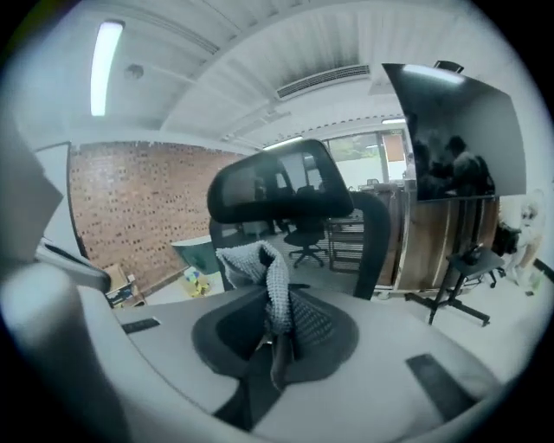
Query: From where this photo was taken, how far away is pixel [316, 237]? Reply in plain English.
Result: The depth is 28cm.
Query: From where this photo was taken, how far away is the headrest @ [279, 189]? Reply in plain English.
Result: The depth is 28cm.
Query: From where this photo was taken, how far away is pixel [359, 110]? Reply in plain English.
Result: The depth is 217cm.
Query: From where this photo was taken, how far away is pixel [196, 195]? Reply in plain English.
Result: The depth is 230cm.
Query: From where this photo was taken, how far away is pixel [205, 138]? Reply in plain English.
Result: The depth is 244cm.
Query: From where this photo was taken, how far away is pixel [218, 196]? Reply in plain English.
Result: The depth is 33cm.
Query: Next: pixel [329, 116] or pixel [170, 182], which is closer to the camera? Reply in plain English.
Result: pixel [170, 182]
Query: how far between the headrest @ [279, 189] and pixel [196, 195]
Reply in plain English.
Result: Roughly 261cm.
